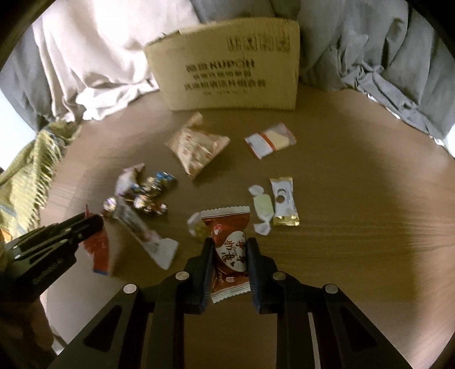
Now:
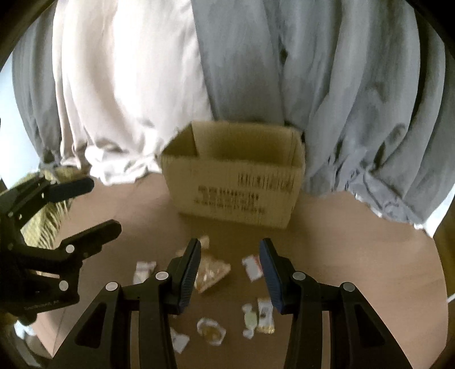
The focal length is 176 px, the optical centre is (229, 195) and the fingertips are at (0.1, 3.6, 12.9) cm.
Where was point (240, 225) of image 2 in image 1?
[241, 109]
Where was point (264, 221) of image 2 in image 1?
[266, 97]
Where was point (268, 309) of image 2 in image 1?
[286, 189]
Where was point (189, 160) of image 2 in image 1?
[173, 38]
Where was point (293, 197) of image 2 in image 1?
[293, 57]
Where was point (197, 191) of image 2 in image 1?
[187, 73]
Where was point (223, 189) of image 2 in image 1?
[213, 61]
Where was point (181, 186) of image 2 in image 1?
[169, 72]
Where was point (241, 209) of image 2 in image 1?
[238, 85]
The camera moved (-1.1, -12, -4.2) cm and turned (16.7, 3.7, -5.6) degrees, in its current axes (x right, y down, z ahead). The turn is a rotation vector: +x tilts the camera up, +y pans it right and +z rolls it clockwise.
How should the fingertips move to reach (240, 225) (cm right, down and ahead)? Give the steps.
Same point in image 1: (241, 109)
Lens distortion: too large to triangulate
Estimated depth ~ 34.7 cm
Right of the camera = (x - centre x) * depth / focal length = (240 - 229) * 34.7 / 176 = 2.2 cm
Down from the camera = (y - centre y) * depth / focal length = (225 - 195) * 34.7 / 176 = 5.9 cm
From the fingertips = (right, down, depth) - fingertips = (2.2, 5.9, 34.7) - (0.1, 3.6, 12.9) = (2.1, 2.3, 21.8) cm
Between the fingers? no
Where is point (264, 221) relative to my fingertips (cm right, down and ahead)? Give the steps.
Same point in image 1: (266, 97)
Lens distortion: too large to triangulate
Estimated depth ~ 32.1 cm
Right of the camera ~ 6.4 cm
Down from the camera ~ 4.9 cm
From the fingertips = (right, down, depth) - fingertips = (6.4, 4.9, 32.1) - (0.1, 3.6, 12.9) = (6.3, 1.3, 19.2) cm
Between the fingers? no
